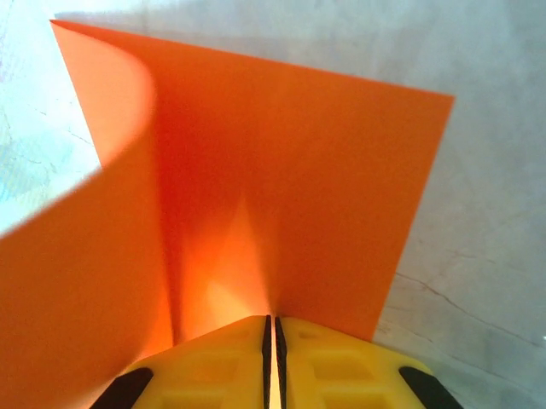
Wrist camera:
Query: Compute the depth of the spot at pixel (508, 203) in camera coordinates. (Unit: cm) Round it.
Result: 4 cm.
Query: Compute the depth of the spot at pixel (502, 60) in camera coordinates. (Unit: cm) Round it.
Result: 4 cm.
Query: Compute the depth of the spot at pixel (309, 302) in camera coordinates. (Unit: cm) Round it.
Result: 8 cm.
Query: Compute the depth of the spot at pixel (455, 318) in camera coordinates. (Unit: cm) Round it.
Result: 6 cm.
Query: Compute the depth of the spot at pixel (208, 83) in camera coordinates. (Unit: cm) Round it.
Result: 6 cm.
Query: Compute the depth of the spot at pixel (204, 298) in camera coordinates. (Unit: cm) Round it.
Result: 11 cm.
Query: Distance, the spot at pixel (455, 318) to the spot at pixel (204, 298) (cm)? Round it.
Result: 7 cm.
